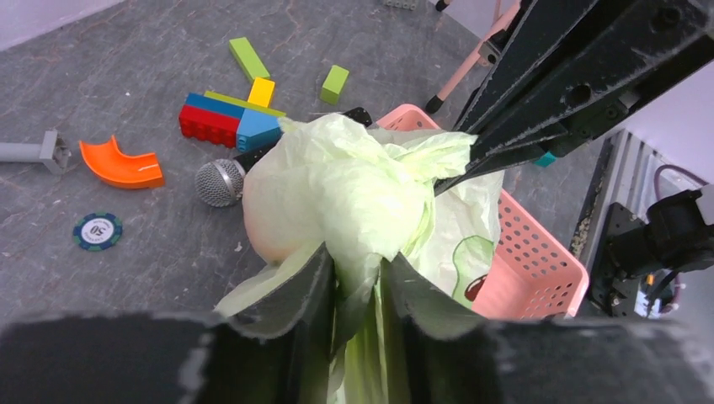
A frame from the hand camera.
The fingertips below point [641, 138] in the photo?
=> Yes.
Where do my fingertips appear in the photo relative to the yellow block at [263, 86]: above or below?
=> Below.
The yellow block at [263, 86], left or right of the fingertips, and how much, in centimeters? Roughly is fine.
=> Left: 12 centimeters.
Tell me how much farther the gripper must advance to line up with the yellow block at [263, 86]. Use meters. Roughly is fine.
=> 0.33 meters.
